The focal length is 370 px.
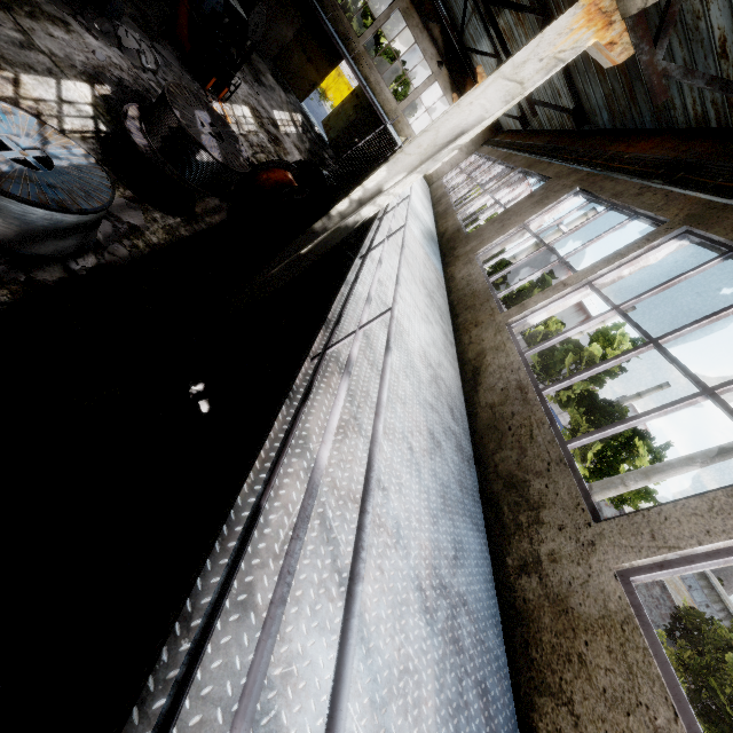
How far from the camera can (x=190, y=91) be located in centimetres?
803

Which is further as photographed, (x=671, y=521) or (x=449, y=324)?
(x=449, y=324)

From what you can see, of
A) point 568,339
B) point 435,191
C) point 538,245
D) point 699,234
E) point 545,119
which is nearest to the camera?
point 699,234

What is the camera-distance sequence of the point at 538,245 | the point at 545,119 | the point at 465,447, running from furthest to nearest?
the point at 538,245 → the point at 545,119 → the point at 465,447

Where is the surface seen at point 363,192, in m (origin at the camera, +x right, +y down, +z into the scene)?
(-0.04, -2.68, 5.65)

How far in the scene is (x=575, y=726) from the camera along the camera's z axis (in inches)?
87.0

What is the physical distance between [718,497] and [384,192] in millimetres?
5191

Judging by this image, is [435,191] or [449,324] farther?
[435,191]

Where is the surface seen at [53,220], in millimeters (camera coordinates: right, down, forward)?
(-4100, -1911, 4797)

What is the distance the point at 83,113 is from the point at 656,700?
1171 cm

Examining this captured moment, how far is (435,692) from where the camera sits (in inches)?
74.6

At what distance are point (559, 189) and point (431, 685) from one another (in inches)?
409

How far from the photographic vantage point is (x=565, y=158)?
10328 millimetres

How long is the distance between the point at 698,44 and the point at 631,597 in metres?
8.41

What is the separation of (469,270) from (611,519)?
6.88m

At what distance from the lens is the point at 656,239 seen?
5.19m

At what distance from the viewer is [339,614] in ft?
5.34

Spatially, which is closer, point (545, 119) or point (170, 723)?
point (170, 723)

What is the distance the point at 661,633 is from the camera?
14.0 metres

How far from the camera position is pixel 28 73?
6.90 metres

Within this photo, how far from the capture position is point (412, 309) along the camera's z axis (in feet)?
17.4

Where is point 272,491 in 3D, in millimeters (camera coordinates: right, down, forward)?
(-423, 562, 1643)

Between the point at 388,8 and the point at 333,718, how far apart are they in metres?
29.2
